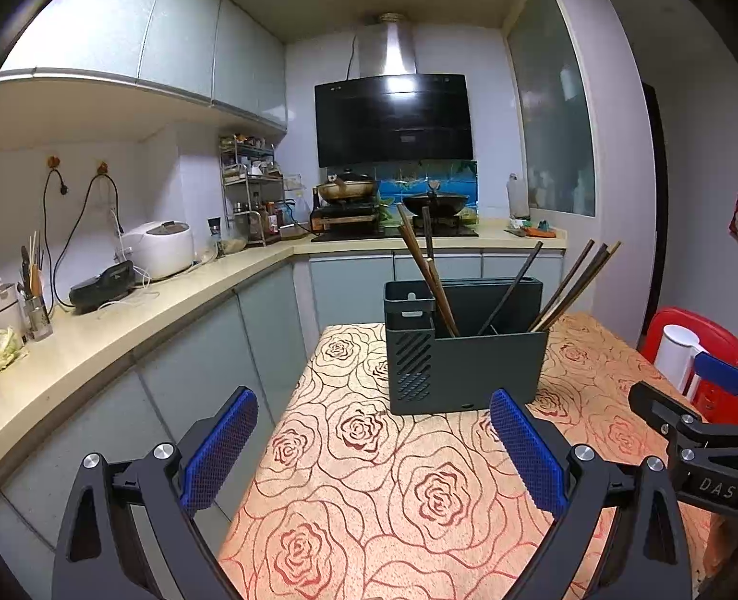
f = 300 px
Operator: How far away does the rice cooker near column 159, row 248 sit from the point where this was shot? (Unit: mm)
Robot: Around 830 mm
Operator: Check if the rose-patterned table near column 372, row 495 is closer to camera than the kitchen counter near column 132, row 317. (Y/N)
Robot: Y
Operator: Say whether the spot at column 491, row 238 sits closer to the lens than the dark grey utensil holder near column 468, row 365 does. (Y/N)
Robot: N
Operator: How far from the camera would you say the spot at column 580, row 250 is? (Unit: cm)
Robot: Around 92.3 cm
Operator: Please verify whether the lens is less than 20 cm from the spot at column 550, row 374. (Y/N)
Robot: N
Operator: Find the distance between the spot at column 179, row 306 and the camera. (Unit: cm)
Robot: Around 58.9 cm
